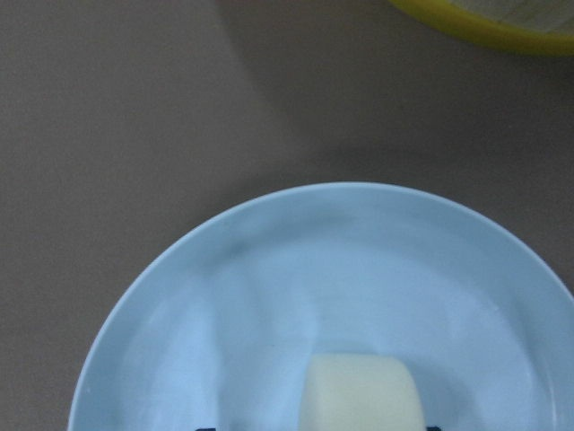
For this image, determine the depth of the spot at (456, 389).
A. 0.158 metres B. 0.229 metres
A

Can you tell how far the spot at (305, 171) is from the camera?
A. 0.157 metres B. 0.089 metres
A

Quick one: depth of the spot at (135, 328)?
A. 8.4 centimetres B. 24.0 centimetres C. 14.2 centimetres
C

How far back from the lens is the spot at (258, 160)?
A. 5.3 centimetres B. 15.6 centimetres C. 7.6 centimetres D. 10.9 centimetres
B

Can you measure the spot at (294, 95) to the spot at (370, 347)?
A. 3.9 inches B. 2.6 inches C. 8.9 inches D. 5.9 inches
A

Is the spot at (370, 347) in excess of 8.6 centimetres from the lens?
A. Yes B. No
A

